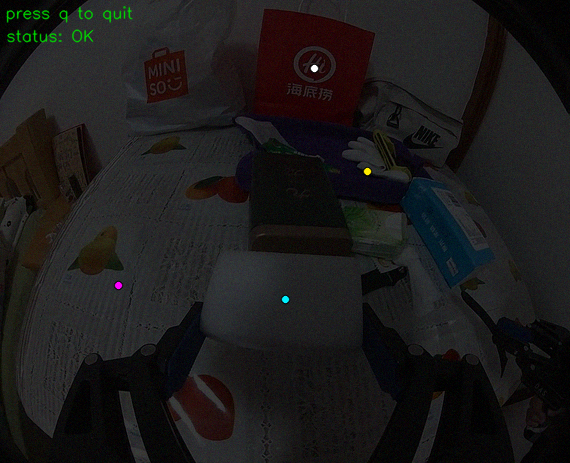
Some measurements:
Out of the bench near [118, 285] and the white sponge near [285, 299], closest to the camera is the white sponge.
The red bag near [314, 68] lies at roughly 328mm from the camera.
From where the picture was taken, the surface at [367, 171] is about 320mm away.
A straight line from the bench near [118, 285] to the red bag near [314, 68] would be 483mm long.
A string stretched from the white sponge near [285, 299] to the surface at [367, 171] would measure 297mm.
